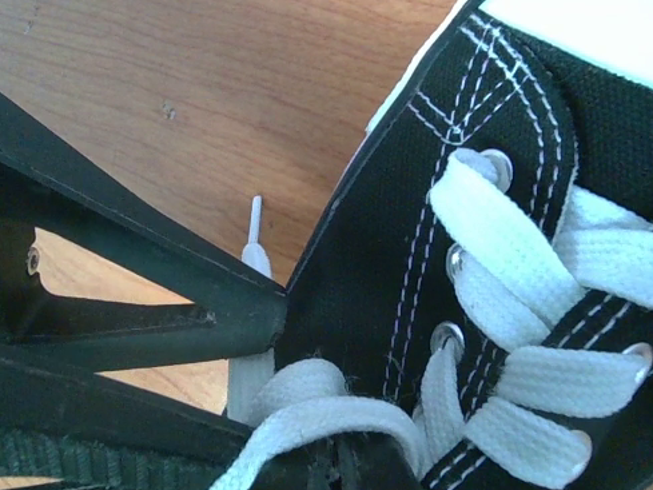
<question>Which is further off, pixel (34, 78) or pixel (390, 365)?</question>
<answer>pixel (34, 78)</answer>
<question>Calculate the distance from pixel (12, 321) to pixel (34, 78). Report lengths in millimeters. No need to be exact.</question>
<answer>135</answer>
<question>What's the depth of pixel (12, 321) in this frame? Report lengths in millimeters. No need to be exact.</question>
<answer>113</answer>
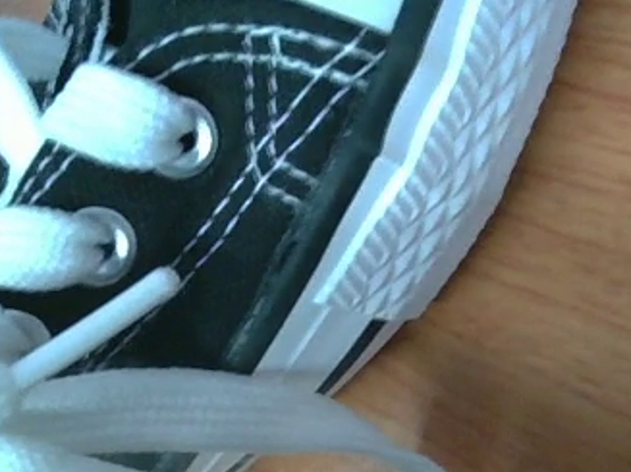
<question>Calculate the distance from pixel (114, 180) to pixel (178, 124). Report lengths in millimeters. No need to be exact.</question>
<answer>10</answer>
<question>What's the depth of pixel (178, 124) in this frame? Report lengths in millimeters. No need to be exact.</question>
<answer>92</answer>
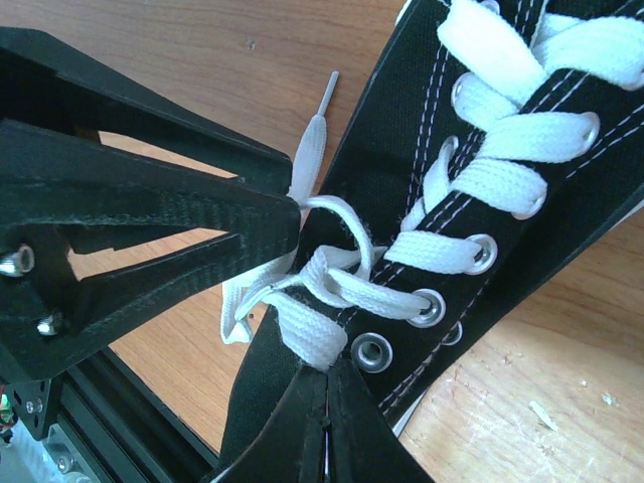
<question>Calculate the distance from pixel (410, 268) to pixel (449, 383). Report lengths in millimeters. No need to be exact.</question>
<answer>75</answer>
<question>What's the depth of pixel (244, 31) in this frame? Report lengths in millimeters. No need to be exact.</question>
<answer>187</answer>
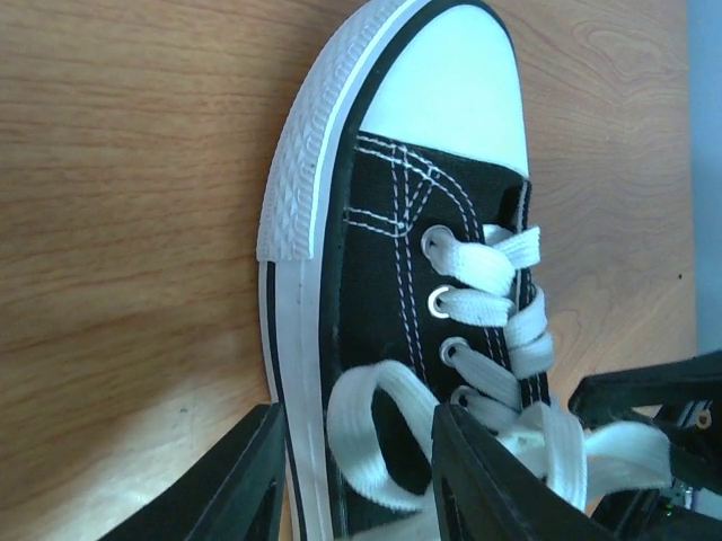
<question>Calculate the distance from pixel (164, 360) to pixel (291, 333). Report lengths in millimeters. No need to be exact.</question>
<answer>31</answer>
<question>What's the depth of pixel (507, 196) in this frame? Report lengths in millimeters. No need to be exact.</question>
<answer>134</answer>
